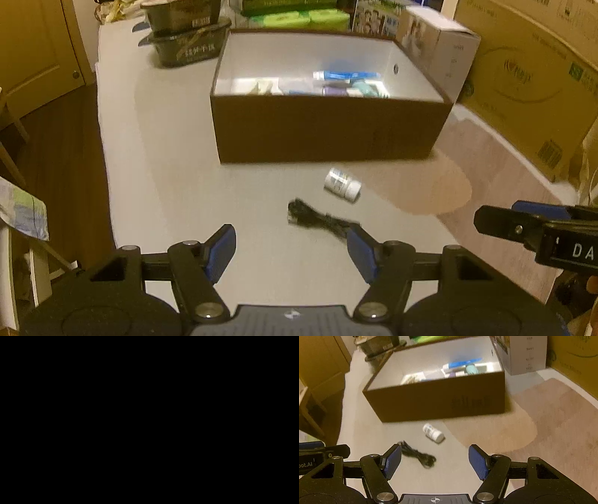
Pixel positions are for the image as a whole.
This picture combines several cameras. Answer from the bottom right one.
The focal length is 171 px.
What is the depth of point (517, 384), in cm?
44.3
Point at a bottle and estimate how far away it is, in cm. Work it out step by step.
Position in the image: (433, 433)
Edge pixels: (423, 427), (443, 440)
Span in the image = √((443 − 423)² + (440 − 427)²) = 24 px
Actual span ≈ 5.5 cm
Distance from the camera = focal length × actual span ÷ span in the image = 171 × 5.5 ÷ 24 = 39.2 cm
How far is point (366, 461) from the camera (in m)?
0.085
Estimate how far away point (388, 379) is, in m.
0.536
